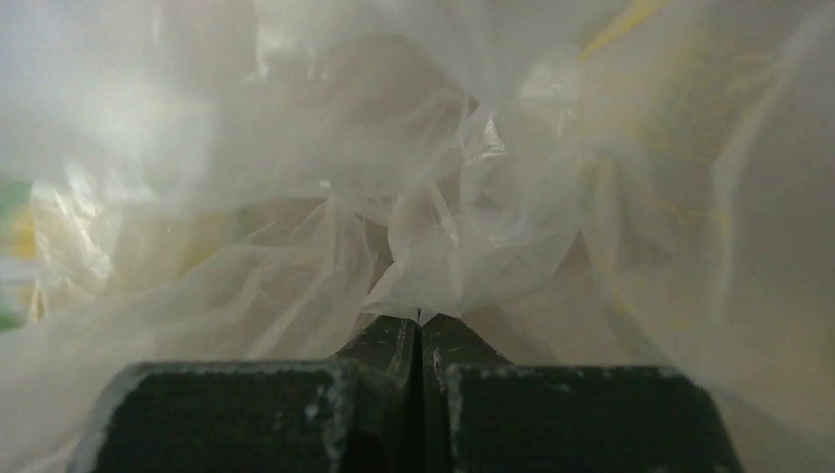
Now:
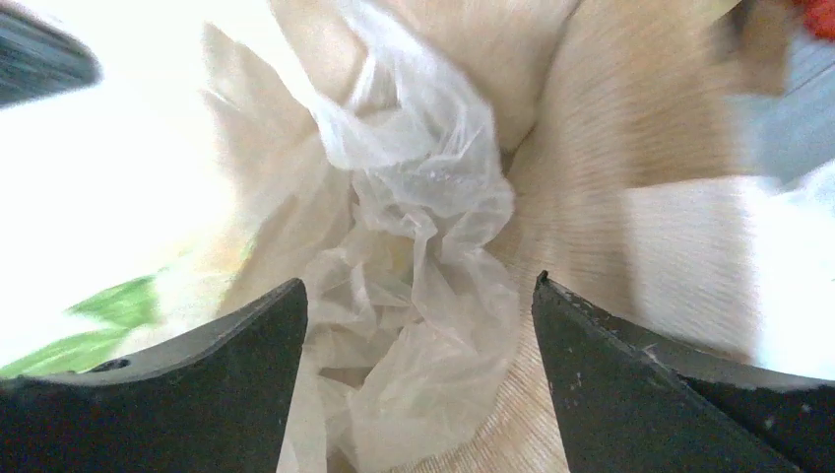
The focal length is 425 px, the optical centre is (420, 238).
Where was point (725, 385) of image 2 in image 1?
on the gripper
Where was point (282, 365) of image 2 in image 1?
on the gripper
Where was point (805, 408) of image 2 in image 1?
on the gripper
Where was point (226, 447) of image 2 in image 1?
on the gripper
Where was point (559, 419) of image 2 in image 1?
on the gripper
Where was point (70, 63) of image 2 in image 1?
out of view
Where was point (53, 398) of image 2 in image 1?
on the gripper
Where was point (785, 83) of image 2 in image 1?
out of view
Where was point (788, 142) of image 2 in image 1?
out of view
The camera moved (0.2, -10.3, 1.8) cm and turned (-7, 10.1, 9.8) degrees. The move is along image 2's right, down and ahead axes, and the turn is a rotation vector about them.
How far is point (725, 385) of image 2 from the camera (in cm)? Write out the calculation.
In image 1: it moves with the camera, so can't triangulate
Estimated depth ~ 5.6 cm
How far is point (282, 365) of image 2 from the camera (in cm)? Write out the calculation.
In image 1: it moves with the camera, so can't triangulate
Estimated depth ~ 12.1 cm
